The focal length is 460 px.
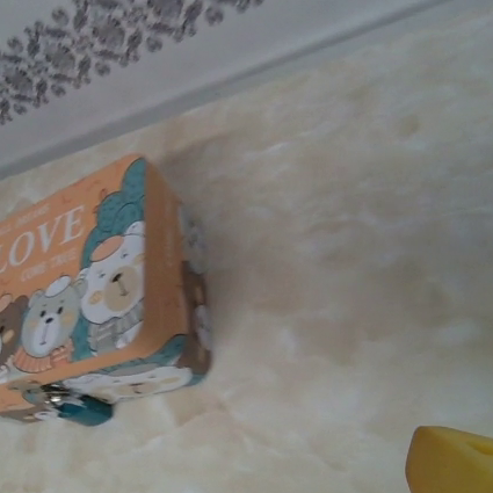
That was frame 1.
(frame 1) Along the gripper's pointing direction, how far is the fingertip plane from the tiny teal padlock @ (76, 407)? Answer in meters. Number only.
0.147

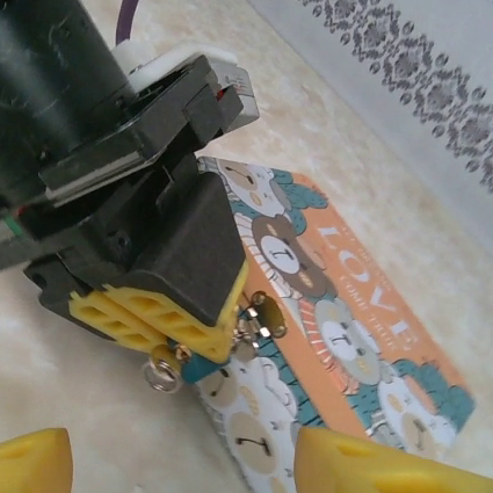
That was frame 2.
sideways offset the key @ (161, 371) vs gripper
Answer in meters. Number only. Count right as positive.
-0.008

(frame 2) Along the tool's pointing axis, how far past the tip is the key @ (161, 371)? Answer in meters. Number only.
0.076

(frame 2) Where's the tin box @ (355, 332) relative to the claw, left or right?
right

